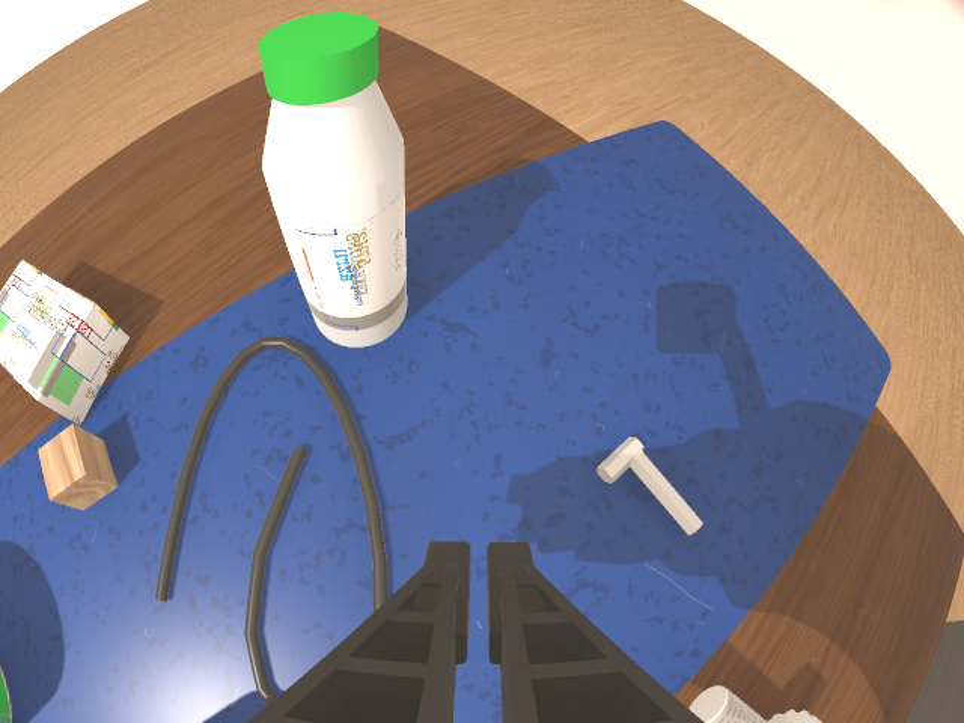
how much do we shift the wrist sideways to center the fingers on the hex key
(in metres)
0.070 m right.
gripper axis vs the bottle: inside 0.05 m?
No.
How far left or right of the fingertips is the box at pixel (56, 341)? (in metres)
0.185 m left.
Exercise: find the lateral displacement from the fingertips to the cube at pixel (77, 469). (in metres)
0.160 m left.
